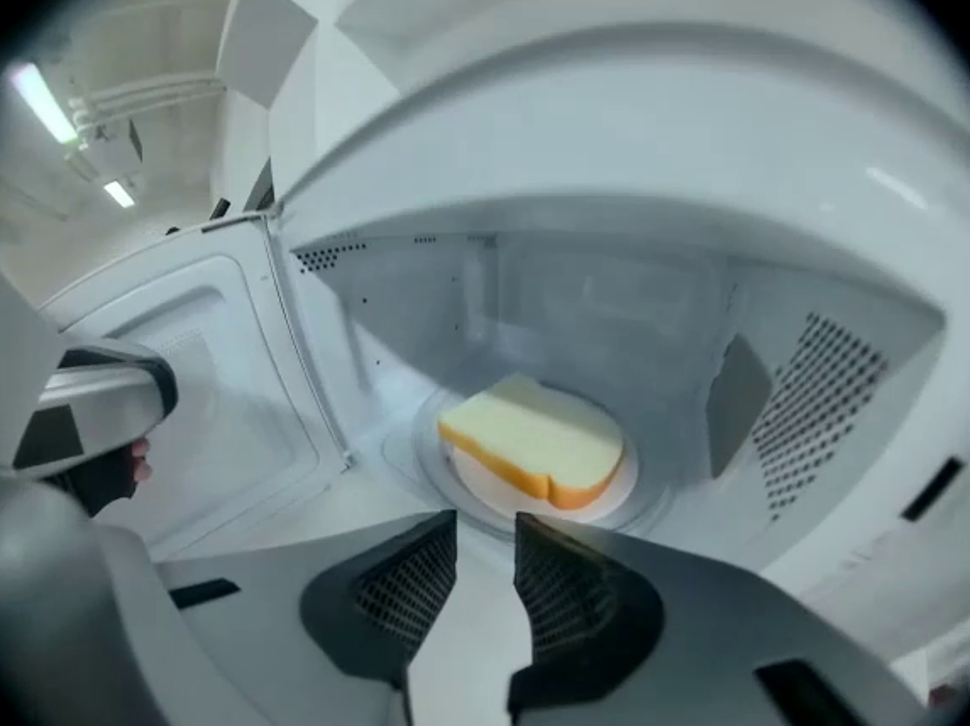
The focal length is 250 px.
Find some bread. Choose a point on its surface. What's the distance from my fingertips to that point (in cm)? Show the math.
Where the fingertips would meet: at (478, 503), depth ≈ 10.7 cm
Bread: at (549, 442), depth ≈ 17.8 cm
Ahead = object depth − fingertip depth = 17.8 − 10.7 = 7.1 cm
Right of the fingertips ≈ 4.6 cm
Down from the fingertips ≈ -1.1 cm
Distance = √(ahead² + right² + down²) = √(7.1² + 4.6² + (-1.1)²) = 8.5 cm
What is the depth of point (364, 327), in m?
0.214
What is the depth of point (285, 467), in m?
0.192
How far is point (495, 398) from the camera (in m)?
0.220
